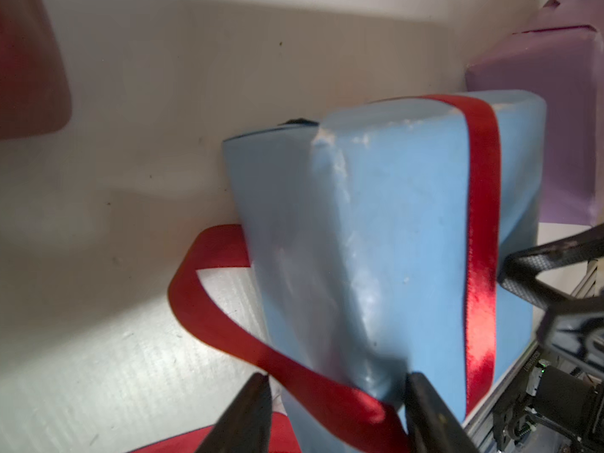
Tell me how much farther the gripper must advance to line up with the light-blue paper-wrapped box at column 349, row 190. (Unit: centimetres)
about 0.7 cm

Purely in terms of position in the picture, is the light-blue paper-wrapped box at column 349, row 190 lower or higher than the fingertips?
higher

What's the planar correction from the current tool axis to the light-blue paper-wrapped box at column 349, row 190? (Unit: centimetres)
0.3 cm right, 6.3 cm up

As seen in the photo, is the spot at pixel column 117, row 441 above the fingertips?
no

